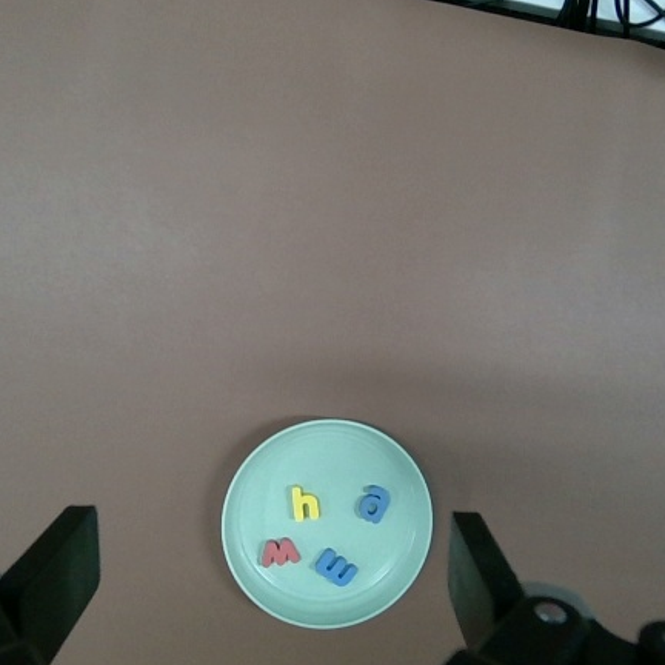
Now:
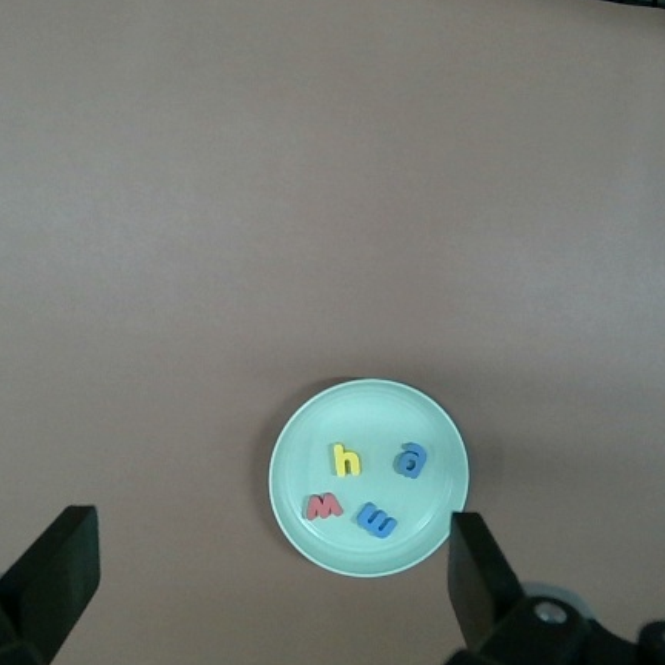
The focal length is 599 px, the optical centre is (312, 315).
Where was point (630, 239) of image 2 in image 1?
[601, 274]
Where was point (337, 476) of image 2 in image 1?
[295, 520]
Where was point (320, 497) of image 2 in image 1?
[277, 543]
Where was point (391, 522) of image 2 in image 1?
[352, 569]
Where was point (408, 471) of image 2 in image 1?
[370, 516]
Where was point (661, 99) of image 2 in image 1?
[633, 132]
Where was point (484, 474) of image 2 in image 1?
[449, 519]
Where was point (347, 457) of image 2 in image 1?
[305, 501]
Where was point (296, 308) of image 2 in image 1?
[253, 343]
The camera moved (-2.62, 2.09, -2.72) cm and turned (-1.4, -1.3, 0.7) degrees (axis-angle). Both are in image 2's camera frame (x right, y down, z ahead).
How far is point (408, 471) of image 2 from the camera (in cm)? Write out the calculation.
In image 1: (370, 516)
Lens distortion: small
With the camera's turn undone = (370, 516) rotated by (1.4, 1.3, -0.7) degrees = (386, 500)
Disparity in y = 500 - 471 = 29 px
Pixels from centre = 500 - 315 = 185 px
Depth = (focal length * move down - pixels from centre * move ahead) / disparity = (599 * 2.09 - 185 * (-2.72)) / 29 = (1251.91 - (-503.2)) / 29 = 1755.11 / 29 = 60.5 cm
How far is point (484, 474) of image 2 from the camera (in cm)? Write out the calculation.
In image 1: (449, 519)
Lens distortion: small
With the camera's turn undone = (449, 519) rotated by (1.4, 1.3, -0.7) degrees = (465, 502)
Disparity in y = 502 - 474 = 28 px
Pixels from centre = 502 - 315 = 187 px
Depth = (focal length * move down - pixels from centre * move ahead) / disparity = (599 * 2.09 - 187 * (-2.72)) / 28 = (1251.91 - (-508.64)) / 28 = 1760.55 / 28 = 62.9 cm
